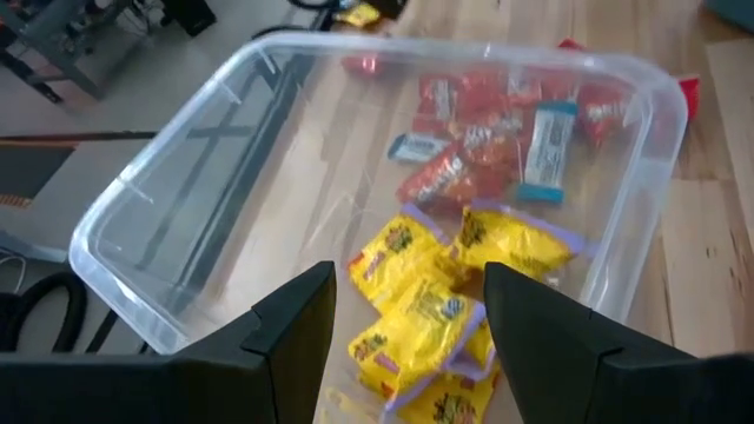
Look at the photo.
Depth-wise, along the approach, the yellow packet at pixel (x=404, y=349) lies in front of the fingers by 3.4 inches.
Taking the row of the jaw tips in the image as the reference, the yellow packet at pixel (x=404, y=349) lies below it.
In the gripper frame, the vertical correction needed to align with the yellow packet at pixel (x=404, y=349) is 3.7 inches down.
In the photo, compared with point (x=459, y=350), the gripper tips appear higher.
